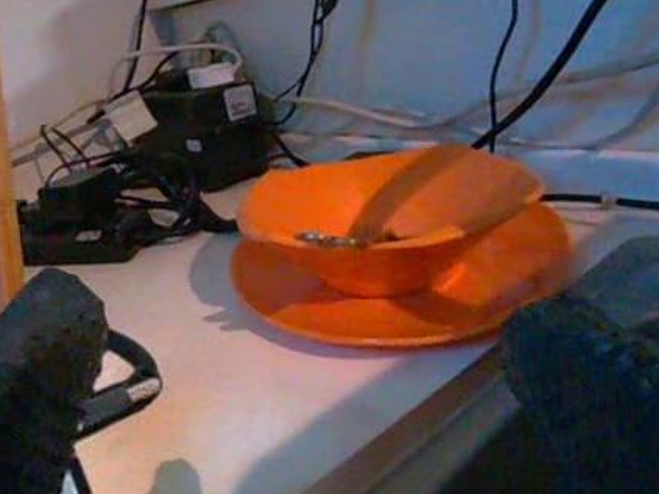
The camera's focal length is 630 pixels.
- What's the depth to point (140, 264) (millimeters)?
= 513
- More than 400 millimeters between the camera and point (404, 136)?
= Yes.
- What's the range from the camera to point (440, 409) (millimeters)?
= 288
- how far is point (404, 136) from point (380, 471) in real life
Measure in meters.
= 0.397
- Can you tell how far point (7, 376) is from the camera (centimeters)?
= 6.6
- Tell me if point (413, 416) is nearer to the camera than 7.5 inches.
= No.
